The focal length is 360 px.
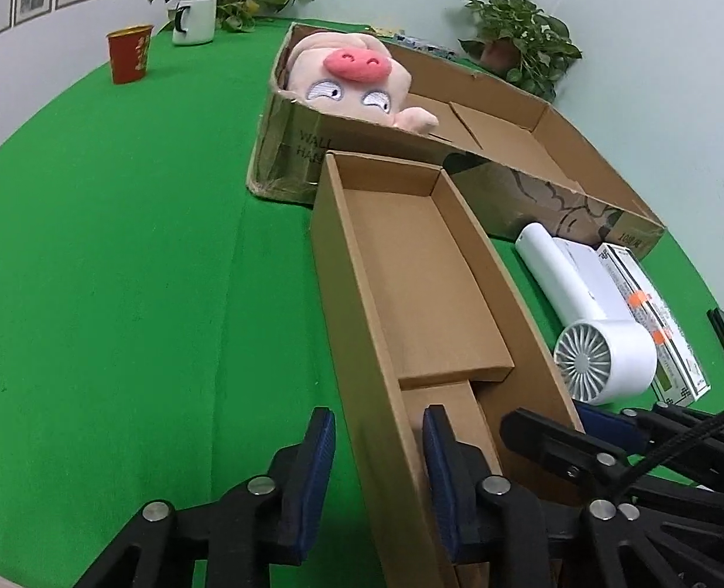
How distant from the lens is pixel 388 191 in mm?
233

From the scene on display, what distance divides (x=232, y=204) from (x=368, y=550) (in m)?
0.23

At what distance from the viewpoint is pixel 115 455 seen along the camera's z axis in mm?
123

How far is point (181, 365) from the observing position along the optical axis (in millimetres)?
162

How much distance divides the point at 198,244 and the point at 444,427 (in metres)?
0.19

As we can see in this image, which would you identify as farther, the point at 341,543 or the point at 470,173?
the point at 470,173

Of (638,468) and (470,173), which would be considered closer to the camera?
(638,468)

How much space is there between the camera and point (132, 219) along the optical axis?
0.708ft

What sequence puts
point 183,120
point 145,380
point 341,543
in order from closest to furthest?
point 341,543 → point 145,380 → point 183,120

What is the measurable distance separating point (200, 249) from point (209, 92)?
304mm

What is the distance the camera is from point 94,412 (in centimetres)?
13.2

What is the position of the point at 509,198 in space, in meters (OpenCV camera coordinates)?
(0.122, -0.082, 0.276)

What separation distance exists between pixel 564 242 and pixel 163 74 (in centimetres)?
58.6

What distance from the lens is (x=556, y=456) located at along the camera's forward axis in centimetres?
10.8

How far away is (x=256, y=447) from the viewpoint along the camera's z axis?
14.7 cm

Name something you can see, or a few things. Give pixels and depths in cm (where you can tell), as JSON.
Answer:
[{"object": "white mug", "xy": [193, 19]}, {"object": "pink pig plush", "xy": [348, 74], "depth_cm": 21.6}, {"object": "big cardboard box", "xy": [555, 163], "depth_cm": 50.5}, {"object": "long narrow cardboard box", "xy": [424, 290], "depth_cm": 18.3}, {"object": "red cup", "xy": [128, 54]}]

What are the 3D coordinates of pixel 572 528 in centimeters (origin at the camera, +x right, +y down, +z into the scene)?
(4.8, 5.3, 5.9)

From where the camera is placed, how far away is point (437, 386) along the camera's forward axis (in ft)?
0.53
